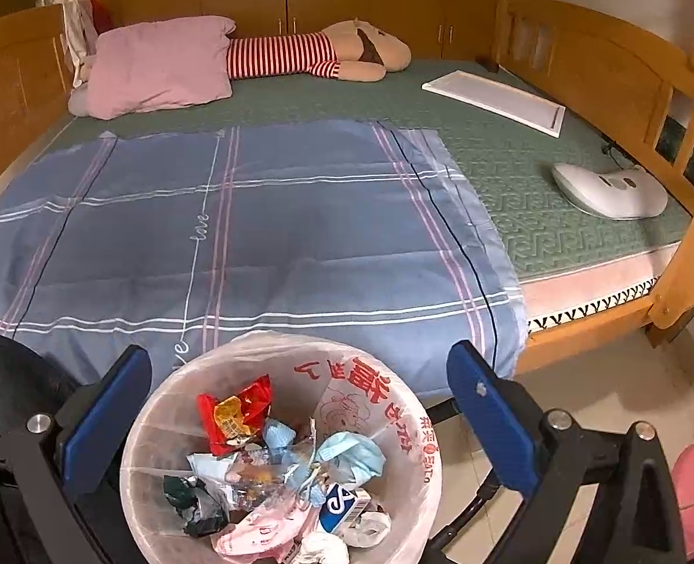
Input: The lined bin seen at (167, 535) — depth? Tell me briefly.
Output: The depth is 242 mm.
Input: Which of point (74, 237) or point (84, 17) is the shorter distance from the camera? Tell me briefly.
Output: Point (74, 237) is the nearer one.
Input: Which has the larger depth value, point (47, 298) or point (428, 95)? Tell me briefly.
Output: Point (428, 95).
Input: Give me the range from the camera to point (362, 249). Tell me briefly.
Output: 515 mm or so.
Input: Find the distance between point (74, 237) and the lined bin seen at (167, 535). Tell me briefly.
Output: That's roughly 506 mm.
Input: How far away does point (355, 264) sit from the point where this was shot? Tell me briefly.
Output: That's 494 mm.
